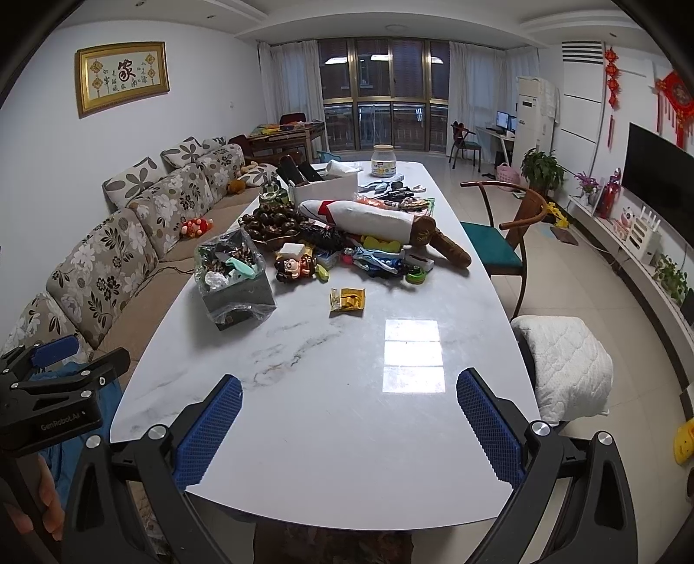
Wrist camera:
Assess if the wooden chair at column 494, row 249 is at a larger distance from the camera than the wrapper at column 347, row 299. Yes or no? yes
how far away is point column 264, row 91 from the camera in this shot 305.2 cm
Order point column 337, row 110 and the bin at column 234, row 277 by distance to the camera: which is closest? the bin at column 234, row 277
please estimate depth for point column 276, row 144 276.8 cm
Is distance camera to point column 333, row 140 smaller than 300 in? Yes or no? yes
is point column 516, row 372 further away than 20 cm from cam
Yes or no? yes
